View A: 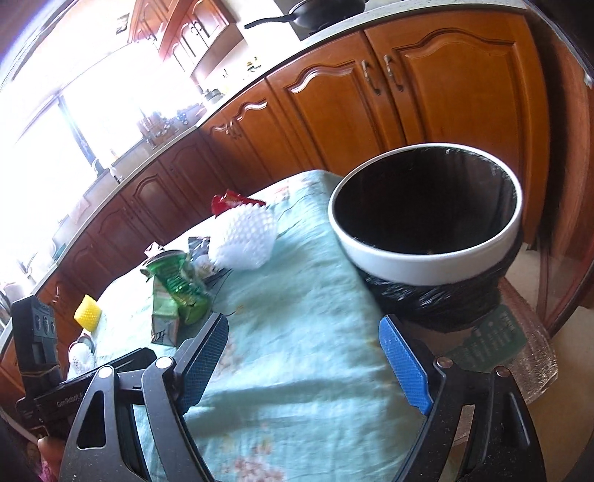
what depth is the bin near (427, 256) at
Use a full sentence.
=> Measured from the camera, the bin near (427, 256) is 4.9 in away.
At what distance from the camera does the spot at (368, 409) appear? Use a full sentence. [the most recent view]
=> From where the picture was taken, the spot at (368, 409) is about 3.9 in away.
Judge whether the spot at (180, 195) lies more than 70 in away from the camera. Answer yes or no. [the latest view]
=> no
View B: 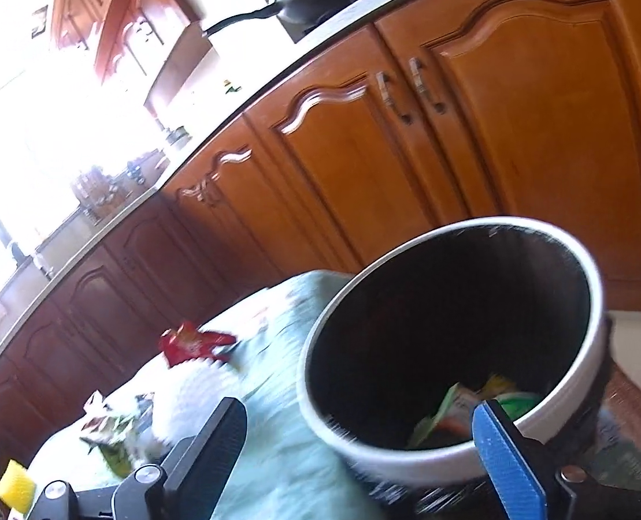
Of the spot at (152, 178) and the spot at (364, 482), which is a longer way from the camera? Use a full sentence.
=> Ranking the spot at (152, 178) and the spot at (364, 482) by depth, the farther comes out as the spot at (152, 178).
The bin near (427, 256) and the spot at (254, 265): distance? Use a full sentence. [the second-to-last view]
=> A string stretched from the bin near (427, 256) to the spot at (254, 265) would measure 6.4 in.
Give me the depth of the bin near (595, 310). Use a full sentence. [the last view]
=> Seen from the camera, the bin near (595, 310) lies at a depth of 4.9 in.
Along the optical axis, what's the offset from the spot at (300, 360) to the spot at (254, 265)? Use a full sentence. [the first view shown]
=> The distance from the camera to the spot at (254, 265) exceeds that to the spot at (300, 360) by 3.5 in.
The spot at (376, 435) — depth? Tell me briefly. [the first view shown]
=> The spot at (376, 435) is at a depth of 3.4 in.
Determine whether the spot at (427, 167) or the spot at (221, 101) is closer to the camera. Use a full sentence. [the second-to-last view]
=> Looking at the spot at (427, 167) and the spot at (221, 101), what sits nearer the lens is the spot at (427, 167).
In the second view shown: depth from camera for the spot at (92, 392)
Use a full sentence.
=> The z-distance from the camera to the spot at (92, 392) is 48.1 in.
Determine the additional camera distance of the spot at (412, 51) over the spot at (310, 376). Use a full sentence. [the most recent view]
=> The spot at (412, 51) is farther from the camera than the spot at (310, 376) by 10.4 in.
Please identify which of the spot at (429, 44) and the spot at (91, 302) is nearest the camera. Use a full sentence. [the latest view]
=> The spot at (429, 44) and the spot at (91, 302) differ in depth, and the closer of them is the spot at (429, 44).
